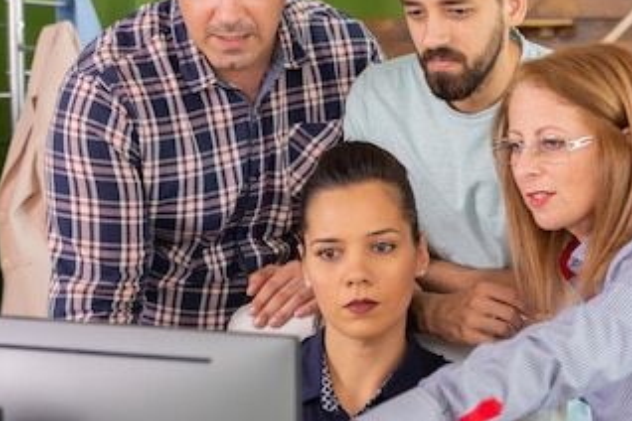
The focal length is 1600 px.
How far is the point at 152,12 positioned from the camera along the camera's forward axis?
8.69 feet

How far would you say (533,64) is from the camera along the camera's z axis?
193 centimetres

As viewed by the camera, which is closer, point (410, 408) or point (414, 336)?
point (410, 408)

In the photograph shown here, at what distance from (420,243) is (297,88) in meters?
0.64

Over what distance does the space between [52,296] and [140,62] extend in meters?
0.41

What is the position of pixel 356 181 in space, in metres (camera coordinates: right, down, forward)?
(0.05, -0.04, 2.10)

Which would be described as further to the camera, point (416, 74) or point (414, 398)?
point (416, 74)

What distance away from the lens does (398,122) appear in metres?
2.48

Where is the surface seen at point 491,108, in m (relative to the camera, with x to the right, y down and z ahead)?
(0.27, -0.16, 2.43)

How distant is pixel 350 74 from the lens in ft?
9.18

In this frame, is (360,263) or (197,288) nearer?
(360,263)

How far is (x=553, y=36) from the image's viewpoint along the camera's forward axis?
5008 millimetres

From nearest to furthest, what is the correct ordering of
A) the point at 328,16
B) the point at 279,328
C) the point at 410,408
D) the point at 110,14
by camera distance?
the point at 410,408 → the point at 279,328 → the point at 328,16 → the point at 110,14

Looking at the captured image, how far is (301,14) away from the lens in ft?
9.09

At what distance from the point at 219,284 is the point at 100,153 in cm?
31

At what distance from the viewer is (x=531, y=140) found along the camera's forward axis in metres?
1.89

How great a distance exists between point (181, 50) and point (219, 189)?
0.24m

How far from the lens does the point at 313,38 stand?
2761 millimetres

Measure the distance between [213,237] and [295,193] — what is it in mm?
158

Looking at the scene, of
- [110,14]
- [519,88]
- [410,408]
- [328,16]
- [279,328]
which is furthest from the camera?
[110,14]

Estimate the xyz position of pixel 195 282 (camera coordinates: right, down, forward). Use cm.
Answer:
(-20, 12, 269)

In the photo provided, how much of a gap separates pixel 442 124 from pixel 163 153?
0.48m

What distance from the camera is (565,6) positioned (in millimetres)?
5007
